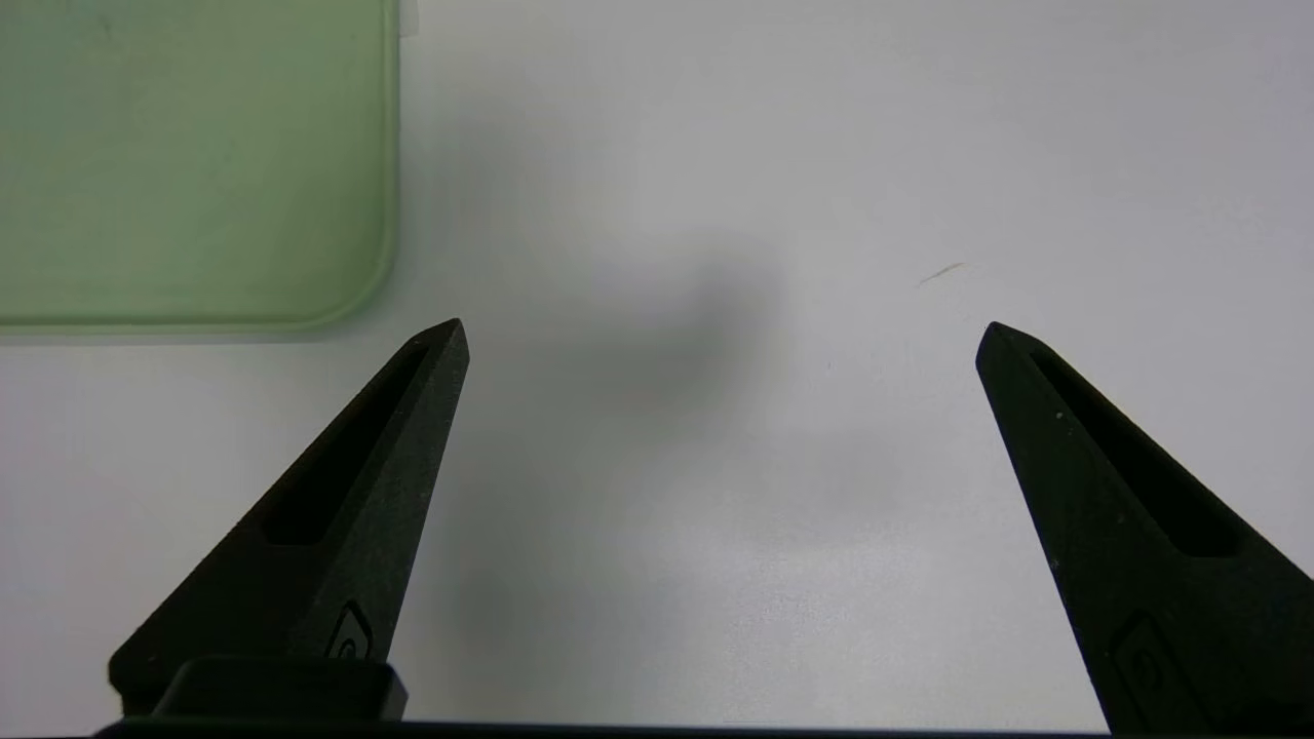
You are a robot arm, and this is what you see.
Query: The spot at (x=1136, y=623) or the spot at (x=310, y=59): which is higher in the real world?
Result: The spot at (x=1136, y=623).
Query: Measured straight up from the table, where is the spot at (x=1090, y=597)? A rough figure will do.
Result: 6 inches.
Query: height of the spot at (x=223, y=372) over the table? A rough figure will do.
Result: 0 inches.
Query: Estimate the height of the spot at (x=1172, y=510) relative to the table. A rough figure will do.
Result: 6 inches.
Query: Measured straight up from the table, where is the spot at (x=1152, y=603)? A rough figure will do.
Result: 7 inches.
